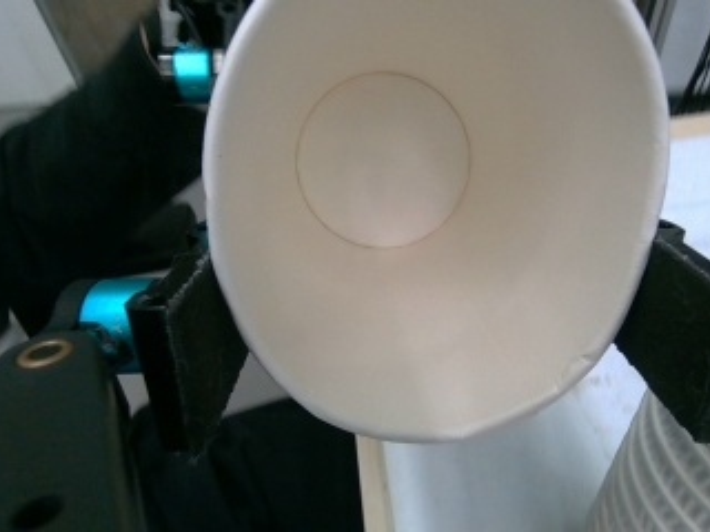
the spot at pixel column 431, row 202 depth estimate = 0.126 m
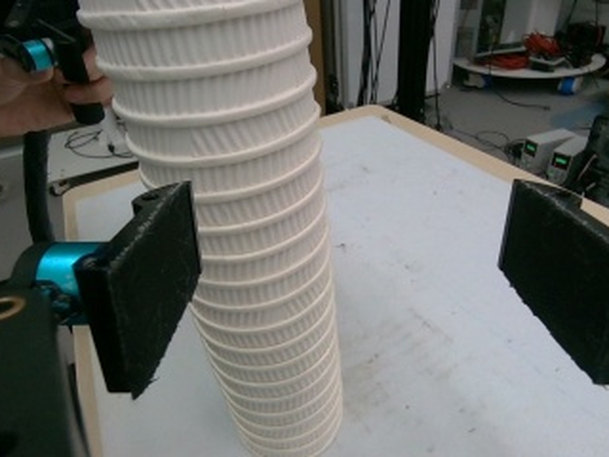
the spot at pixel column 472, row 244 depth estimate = 0.433 m
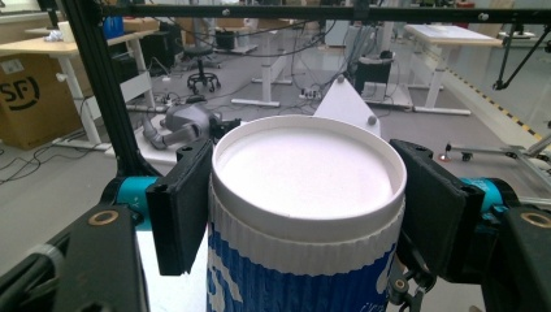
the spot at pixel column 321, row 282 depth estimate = 0.071 m
